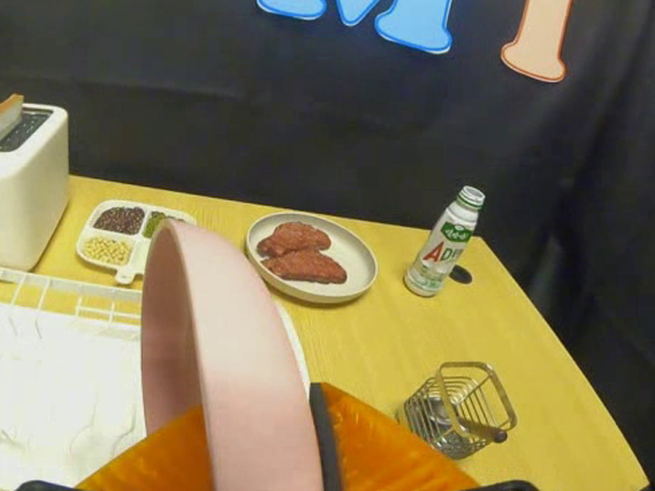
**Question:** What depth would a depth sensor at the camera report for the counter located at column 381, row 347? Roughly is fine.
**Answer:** 0.56 m

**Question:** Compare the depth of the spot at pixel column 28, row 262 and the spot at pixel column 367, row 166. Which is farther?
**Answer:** the spot at pixel column 367, row 166

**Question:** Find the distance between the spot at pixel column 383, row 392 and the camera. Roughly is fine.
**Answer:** 0.49 m

